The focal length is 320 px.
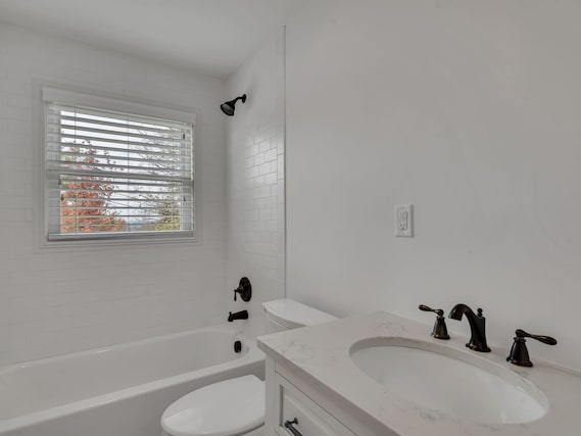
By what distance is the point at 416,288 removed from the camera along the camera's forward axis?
1.27 meters

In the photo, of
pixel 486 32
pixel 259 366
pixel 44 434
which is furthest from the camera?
pixel 259 366

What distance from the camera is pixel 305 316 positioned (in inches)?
64.1

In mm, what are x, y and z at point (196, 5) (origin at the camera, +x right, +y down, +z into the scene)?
(-547, -1232, 1859)

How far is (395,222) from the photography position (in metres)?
1.34

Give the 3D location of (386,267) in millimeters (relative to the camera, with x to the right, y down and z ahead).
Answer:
(403, 207, 1386)

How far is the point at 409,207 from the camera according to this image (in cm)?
128

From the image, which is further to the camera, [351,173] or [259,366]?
[259,366]

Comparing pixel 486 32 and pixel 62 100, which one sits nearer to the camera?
pixel 486 32

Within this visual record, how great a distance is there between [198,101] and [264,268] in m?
1.51

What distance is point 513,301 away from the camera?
99 cm

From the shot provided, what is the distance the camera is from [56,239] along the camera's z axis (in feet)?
6.96

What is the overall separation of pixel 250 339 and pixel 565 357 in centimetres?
187

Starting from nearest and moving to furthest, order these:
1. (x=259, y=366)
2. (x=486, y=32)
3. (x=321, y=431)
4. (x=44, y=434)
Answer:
1. (x=321, y=431)
2. (x=486, y=32)
3. (x=44, y=434)
4. (x=259, y=366)

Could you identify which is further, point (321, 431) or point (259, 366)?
point (259, 366)

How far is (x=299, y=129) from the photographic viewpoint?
6.32ft

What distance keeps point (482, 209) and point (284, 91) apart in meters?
1.42

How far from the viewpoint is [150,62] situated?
2.47m

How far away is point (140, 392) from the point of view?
1591mm

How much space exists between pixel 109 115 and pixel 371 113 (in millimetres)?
1914

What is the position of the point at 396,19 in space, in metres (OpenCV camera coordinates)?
(0.43, -0.81, 1.34)

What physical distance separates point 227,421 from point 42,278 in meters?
1.62

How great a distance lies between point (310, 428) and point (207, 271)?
6.70 feet
